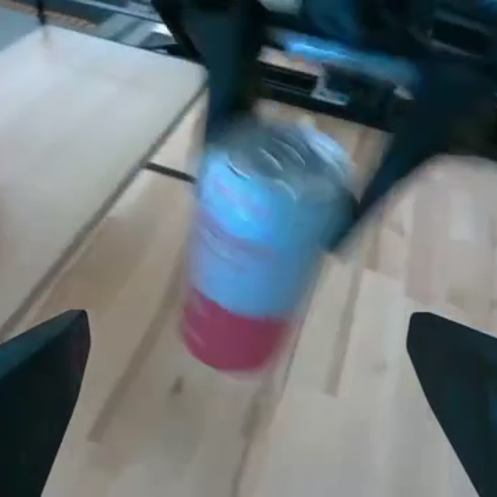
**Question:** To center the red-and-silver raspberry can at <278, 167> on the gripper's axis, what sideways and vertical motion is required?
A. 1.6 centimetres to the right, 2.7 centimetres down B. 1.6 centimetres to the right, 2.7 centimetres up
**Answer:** B.

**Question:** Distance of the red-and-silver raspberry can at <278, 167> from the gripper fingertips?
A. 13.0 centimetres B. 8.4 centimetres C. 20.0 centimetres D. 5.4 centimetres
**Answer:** B.

